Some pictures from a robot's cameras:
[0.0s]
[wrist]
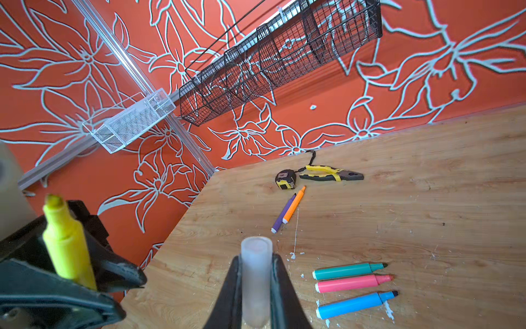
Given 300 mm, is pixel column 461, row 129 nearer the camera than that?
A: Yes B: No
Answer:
B
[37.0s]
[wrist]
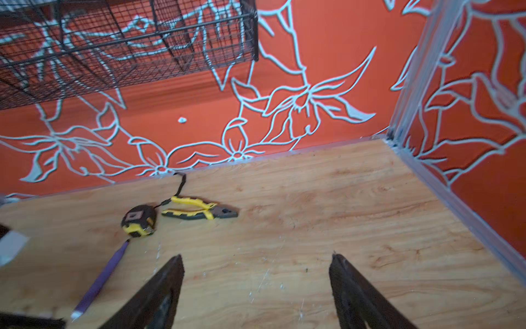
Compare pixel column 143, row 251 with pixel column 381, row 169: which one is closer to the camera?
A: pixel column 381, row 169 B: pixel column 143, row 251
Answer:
B
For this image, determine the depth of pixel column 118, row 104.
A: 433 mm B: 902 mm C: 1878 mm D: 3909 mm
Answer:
A
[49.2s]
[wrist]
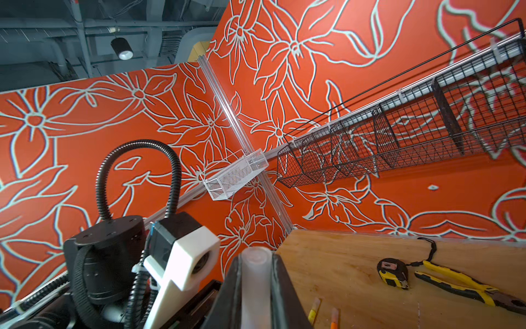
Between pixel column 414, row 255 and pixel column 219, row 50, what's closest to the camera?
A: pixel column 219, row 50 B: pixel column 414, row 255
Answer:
B
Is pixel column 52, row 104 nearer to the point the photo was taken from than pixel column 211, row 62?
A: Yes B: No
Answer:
A
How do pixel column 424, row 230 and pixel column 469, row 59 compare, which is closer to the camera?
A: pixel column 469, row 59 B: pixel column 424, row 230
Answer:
A
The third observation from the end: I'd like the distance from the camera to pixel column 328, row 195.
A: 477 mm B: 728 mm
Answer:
A
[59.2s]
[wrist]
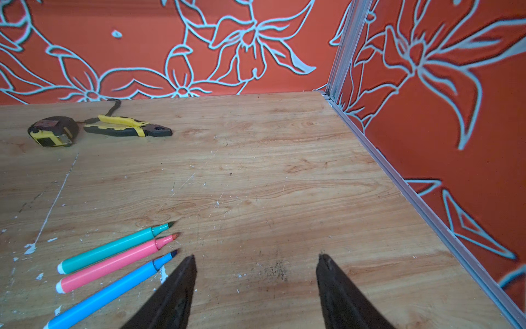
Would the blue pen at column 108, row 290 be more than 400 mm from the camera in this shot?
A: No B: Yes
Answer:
A
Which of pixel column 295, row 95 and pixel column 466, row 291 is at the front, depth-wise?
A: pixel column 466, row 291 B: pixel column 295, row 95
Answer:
A
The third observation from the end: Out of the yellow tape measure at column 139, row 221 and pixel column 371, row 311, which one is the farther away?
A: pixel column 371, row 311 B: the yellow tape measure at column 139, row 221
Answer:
B
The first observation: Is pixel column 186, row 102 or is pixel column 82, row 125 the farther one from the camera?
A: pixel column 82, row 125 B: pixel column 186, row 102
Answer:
B
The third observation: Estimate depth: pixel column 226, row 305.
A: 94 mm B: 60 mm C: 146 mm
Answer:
B
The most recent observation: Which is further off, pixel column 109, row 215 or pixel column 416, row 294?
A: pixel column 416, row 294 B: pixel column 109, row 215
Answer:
B
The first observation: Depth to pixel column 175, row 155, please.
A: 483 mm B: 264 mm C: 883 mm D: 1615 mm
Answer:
C
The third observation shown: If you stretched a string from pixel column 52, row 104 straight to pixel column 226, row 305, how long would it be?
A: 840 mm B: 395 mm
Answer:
A
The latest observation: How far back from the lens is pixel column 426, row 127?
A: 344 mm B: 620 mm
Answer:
A
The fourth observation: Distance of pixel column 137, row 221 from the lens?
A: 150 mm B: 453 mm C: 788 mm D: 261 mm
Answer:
D
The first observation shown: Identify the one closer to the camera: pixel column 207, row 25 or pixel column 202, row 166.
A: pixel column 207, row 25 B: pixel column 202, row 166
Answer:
A
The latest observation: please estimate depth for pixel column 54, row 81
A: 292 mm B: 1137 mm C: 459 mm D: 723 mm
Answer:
C
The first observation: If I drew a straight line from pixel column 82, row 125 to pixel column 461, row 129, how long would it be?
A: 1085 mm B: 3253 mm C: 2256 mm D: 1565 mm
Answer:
A
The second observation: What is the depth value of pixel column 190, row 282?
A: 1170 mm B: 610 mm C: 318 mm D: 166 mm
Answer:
C
